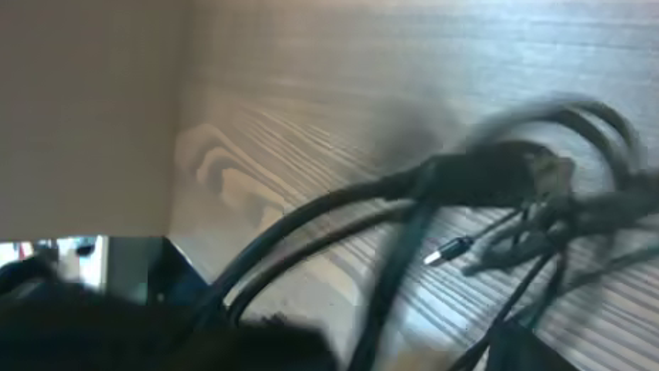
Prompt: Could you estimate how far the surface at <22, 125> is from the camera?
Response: Roughly 71.1cm.

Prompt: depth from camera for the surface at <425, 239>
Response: Roughly 36.4cm.

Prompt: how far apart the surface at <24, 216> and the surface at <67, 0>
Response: Roughly 33.3cm.

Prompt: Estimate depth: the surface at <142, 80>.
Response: Roughly 78.0cm.

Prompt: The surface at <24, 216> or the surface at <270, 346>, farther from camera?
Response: The surface at <24, 216>.

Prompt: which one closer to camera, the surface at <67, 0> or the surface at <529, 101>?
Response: The surface at <529, 101>.

